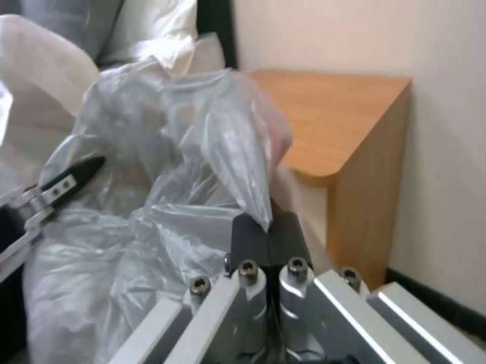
Question: Which is the closer of the two, the bag seen at x=227, y=152 or the point at x=441, y=170?
Answer: The bag seen at x=227, y=152.

Question: From this vantage point, how far off is the point at x=401, y=172? A rough figure will do.
Answer: About 56 centimetres.

Question: If I'm looking through this camera, how far away is the point at x=344, y=159? A rough figure will do.
Answer: About 30 centimetres.

Question: Going by depth from the camera, is the point at x=227, y=165 the nearer one relative to the point at x=230, y=15? (yes/no)
Answer: Yes.

